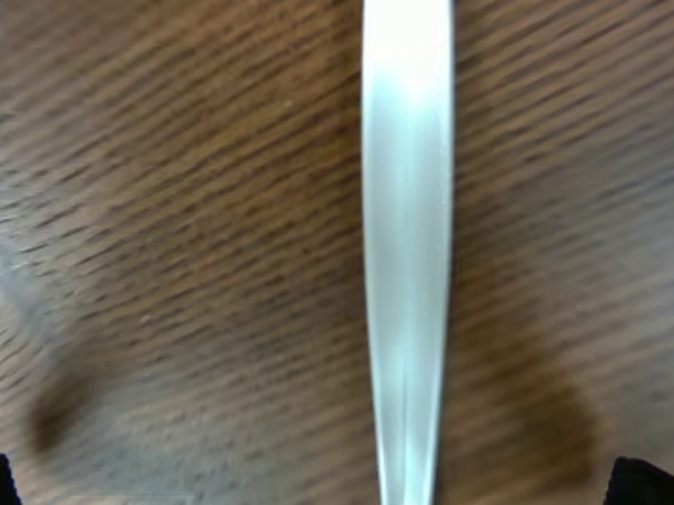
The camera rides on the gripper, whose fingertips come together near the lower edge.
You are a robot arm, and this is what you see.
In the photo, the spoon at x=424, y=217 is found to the right of the gripper.
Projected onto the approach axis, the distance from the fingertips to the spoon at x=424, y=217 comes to 0.009 m.
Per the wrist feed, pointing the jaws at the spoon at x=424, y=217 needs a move up.
